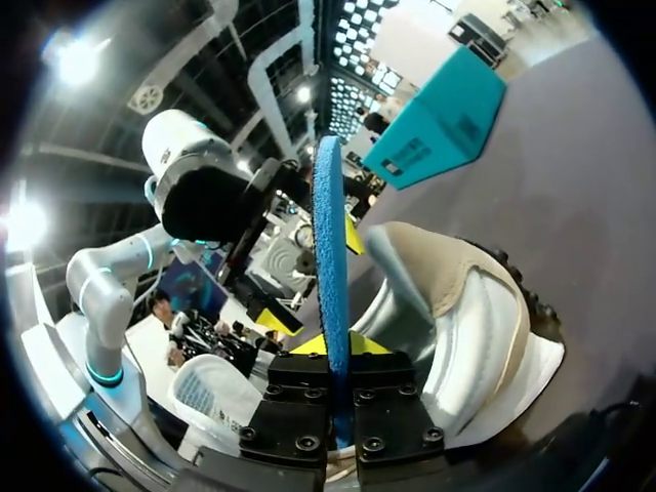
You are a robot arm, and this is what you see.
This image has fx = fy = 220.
1. How far away does the spot at pixel (364, 84) sit from the point where this was shot? Use meters. Roughly is fine. Leave out the unit.
5.7
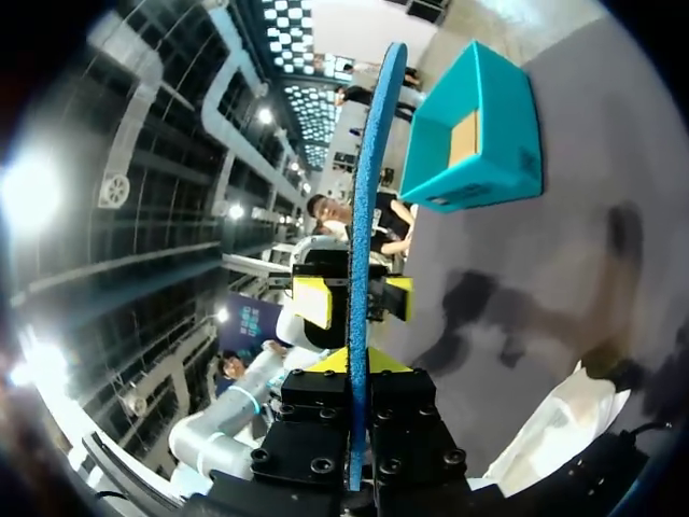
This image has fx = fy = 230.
2. How far away does the spot at pixel (295, 155) sit from the point where this was shot? Use meters. Roughly is fine. Leave out the unit.
7.2
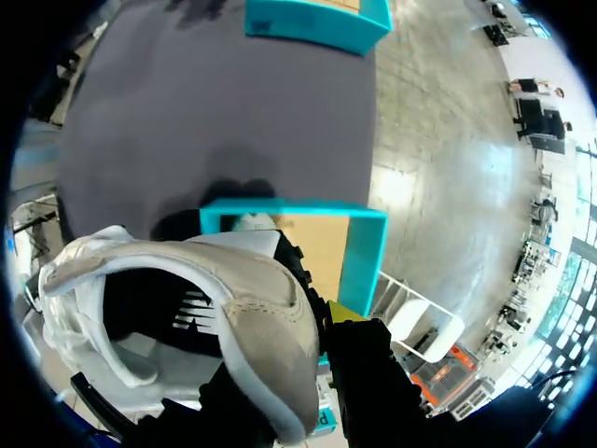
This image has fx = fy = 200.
3. How far away does the spot at pixel (216, 110) sit from the point where this was shot? Use meters. Roughly is fine. Leave out the unit.
0.3
